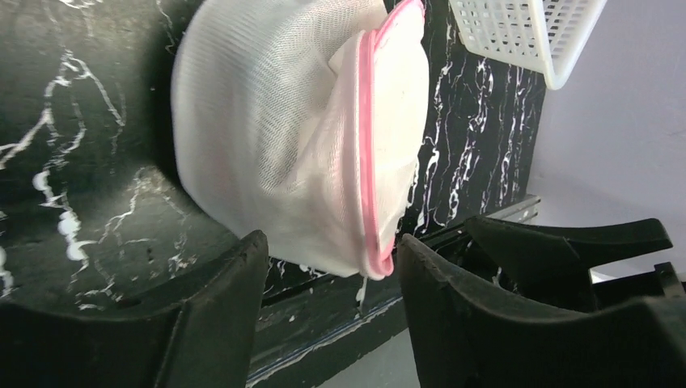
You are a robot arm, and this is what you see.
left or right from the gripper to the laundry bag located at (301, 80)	Left
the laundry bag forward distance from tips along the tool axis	0.059 m
